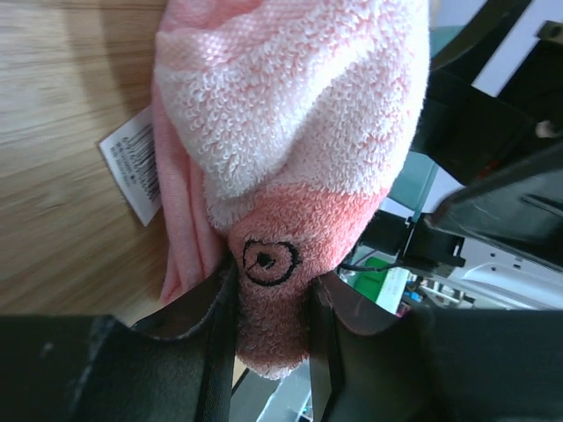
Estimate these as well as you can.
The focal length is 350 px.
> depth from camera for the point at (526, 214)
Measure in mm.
144 millimetres
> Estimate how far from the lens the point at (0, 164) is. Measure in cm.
6.7 centimetres
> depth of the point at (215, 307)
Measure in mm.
83 millimetres
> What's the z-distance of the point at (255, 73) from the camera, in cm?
8.3 centimetres
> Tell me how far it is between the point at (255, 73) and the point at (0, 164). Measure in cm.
5.7 centimetres
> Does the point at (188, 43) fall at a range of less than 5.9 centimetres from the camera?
no
